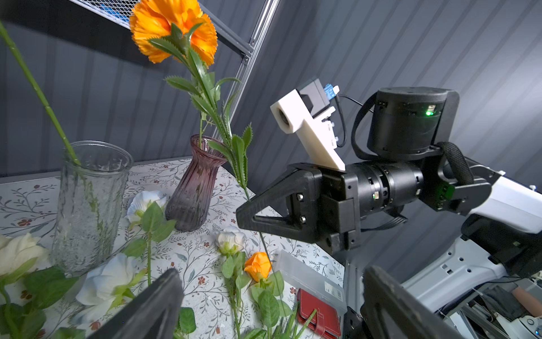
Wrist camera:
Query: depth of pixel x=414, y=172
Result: 7.9 inches
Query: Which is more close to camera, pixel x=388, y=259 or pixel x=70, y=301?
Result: pixel x=70, y=301
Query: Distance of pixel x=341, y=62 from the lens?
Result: 24.8 inches
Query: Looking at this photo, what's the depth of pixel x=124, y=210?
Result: 17.3 inches
